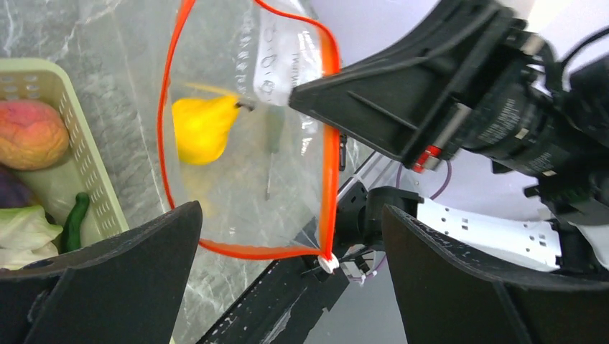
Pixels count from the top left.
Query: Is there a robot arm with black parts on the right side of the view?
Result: Yes, there is
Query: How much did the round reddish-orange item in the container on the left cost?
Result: Can't tell from the photo
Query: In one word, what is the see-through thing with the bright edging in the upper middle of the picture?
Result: Bag
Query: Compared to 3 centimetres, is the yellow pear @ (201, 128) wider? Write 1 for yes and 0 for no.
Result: 1
